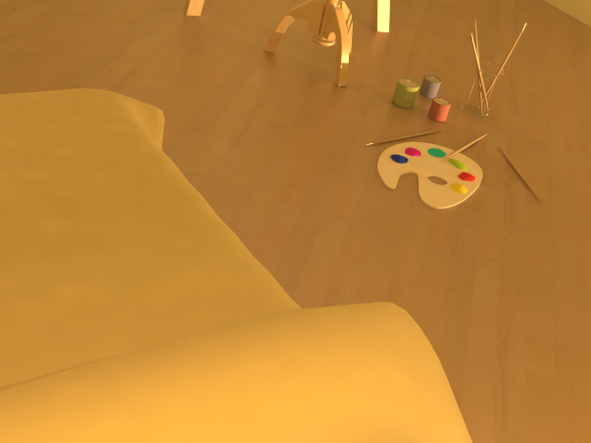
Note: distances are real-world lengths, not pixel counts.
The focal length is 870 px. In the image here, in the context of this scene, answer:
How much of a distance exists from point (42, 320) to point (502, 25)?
10.2 ft

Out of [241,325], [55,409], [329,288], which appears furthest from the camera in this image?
[329,288]

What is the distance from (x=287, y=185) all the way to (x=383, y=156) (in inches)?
14.6

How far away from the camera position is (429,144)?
8.59 ft

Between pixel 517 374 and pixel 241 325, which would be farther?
pixel 517 374

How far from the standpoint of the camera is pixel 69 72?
2567 millimetres

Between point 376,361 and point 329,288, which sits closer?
point 376,361

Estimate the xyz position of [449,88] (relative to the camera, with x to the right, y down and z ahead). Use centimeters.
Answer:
(54, -46, 303)

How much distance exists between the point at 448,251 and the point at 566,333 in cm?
36

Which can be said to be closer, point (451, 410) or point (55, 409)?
point (55, 409)

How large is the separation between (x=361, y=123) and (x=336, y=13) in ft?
1.39

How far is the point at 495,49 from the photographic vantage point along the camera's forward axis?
11.4ft

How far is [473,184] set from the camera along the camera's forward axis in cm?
246

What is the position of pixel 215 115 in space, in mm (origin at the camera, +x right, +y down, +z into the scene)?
(-229, -304, 2518)

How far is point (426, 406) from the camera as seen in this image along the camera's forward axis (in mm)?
1063

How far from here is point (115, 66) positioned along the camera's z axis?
2.66 m

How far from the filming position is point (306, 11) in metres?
2.89

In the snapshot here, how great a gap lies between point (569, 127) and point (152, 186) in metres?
2.01

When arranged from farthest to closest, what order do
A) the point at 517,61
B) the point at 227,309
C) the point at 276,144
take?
the point at 517,61 > the point at 276,144 > the point at 227,309

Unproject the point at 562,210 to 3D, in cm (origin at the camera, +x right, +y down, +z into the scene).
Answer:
(76, -3, 244)

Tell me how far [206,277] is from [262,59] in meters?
1.86

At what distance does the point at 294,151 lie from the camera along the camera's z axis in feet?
7.97

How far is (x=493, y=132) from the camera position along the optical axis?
2.80 meters
